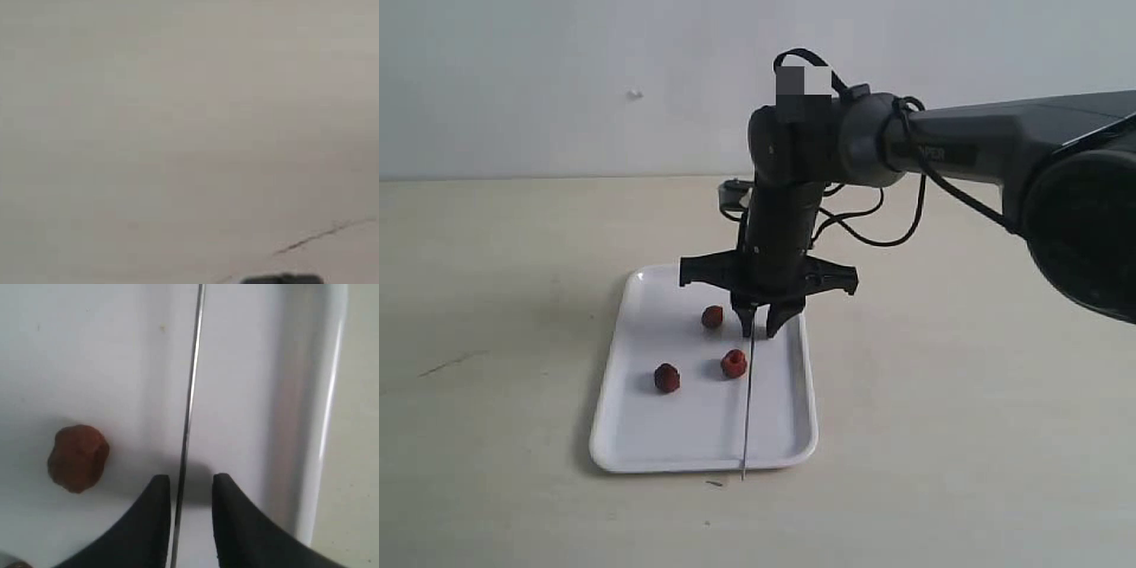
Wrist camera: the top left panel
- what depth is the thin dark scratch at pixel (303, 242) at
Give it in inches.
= 15.0
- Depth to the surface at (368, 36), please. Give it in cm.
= 58.6
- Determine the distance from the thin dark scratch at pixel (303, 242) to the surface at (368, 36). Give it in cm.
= 26.9
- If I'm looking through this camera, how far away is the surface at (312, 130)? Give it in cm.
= 47.0
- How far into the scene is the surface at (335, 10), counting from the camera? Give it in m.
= 0.633
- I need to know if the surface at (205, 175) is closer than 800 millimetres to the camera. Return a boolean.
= true
